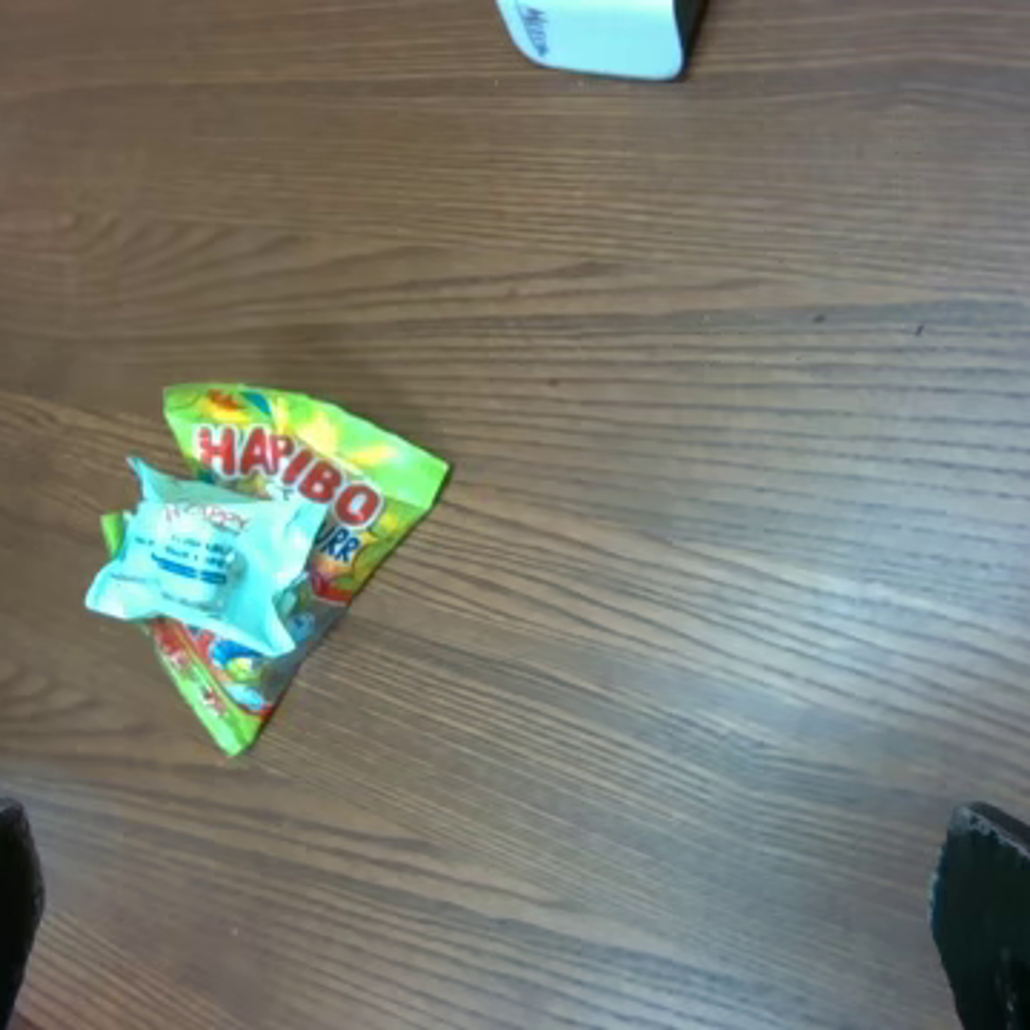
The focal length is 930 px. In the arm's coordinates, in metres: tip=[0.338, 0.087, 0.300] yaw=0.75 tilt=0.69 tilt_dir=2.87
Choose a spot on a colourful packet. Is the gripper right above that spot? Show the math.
Colourful packet: at (276, 444)
Spot straight below the gripper: (789, 701)
Gap right in the picture ≈ -0.228 m
Gap up in the picture ≈ 0.118 m
Picture right, in the arm's axes = (cos(yaw), sin(yaw)) = (cos(0.75), sin(0.75)) = (0.732, 0.682)
Picture up, in the arm's axes = (-sin(yaw), cos(yaw)) = (-0.682, 0.732)
Move = gap right · picture right + gap up · picture up = -0.228 · (0.732, 0.682) + 0.118 · (-0.682, 0.732) = (-0.247, -0.069) m
Goal = tip + move = (0.338, 0.087) + (-0.247, -0.069) = (0.091, 0.018) m
Length of the move = √((-0.247)² + (-0.069)²) = 0.256 m
Lined up (within 0.02 m)? 0.256 ≥ 0.02, so no
